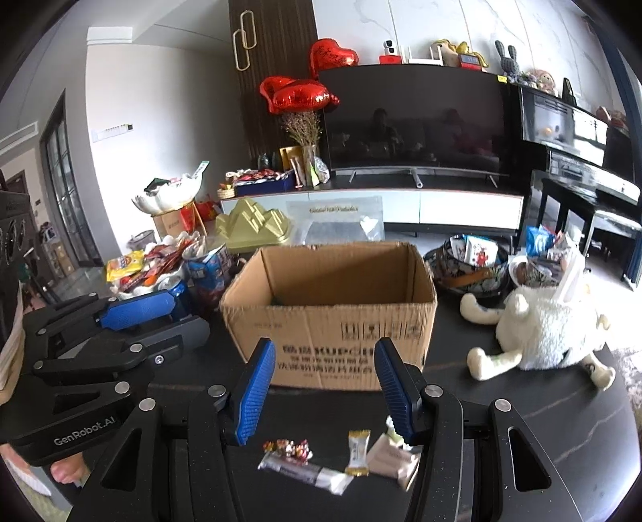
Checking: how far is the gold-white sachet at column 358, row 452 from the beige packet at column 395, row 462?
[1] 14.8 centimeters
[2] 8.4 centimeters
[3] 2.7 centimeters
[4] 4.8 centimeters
4
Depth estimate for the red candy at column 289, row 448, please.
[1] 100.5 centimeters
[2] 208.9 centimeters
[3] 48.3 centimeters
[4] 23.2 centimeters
4
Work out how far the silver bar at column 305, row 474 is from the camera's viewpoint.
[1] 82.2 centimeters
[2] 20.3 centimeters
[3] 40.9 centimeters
2
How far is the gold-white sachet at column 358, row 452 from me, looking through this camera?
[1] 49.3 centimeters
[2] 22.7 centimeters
2
